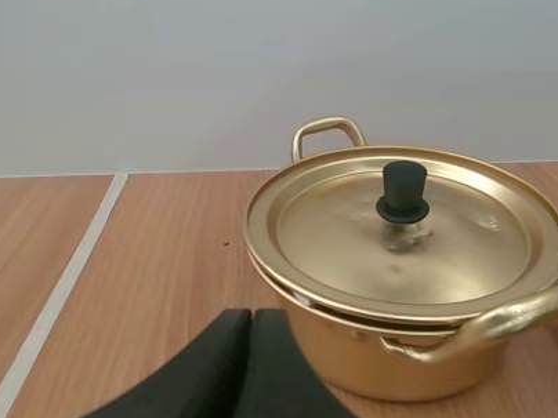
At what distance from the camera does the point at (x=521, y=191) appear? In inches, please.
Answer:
About 12.1 in.
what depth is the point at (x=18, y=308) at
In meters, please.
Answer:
About 0.353 m.
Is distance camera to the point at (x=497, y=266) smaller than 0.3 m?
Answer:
Yep.
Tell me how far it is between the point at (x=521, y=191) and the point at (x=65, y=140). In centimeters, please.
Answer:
About 38.1 cm.
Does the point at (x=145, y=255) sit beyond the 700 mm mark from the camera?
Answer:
Nope.
